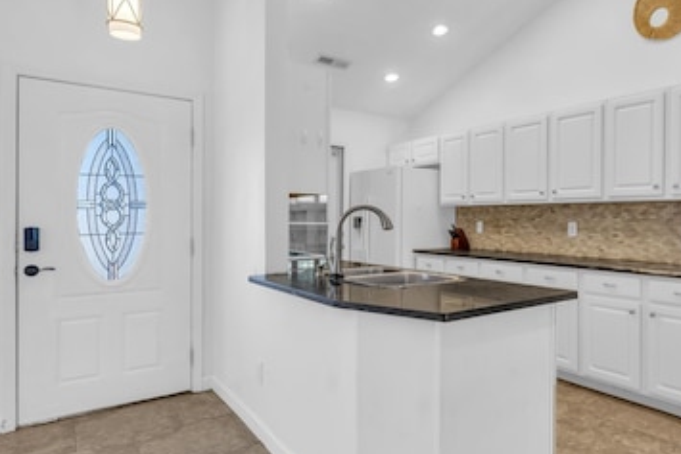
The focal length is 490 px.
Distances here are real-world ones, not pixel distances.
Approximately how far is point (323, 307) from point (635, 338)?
7.19ft

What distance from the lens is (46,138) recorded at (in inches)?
132

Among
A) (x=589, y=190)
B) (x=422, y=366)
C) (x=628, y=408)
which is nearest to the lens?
(x=422, y=366)

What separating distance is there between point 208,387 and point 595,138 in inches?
134

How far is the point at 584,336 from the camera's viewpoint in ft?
10.9

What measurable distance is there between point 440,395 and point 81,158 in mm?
2804

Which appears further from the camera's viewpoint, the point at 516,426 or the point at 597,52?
the point at 597,52

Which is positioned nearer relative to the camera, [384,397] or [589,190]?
[384,397]

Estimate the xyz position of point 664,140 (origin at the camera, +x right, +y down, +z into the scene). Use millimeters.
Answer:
(2245, -596, 3047)

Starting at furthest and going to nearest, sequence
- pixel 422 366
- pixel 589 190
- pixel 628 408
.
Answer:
pixel 589 190 → pixel 628 408 → pixel 422 366

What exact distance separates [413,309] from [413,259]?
3.42 m

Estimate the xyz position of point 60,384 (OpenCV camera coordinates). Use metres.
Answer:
(-1.65, 0.95, 3.42)

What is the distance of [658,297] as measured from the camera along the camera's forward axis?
2826 millimetres

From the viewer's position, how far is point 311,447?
230cm

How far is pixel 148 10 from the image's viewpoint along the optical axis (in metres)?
3.57

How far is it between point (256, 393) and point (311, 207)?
247cm

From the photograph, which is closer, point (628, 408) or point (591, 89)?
point (628, 408)

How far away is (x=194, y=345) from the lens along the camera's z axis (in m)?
3.75

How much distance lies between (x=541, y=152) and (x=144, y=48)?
307cm

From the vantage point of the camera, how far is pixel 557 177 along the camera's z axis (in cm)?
384

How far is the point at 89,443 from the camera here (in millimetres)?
3059

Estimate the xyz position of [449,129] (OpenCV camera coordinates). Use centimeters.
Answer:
(129, -112, 549)

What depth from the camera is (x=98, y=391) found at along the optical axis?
351cm
